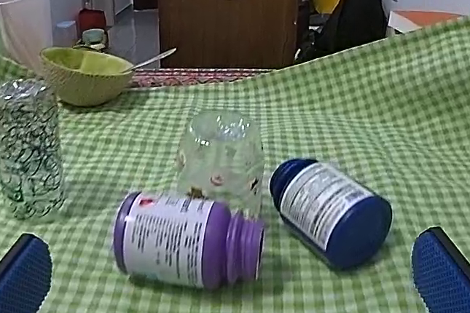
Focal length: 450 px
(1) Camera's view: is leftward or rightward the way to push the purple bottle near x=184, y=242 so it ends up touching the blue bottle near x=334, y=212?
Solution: Rightward
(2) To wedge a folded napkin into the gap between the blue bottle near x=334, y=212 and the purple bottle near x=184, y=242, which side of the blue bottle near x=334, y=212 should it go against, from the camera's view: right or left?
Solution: Left
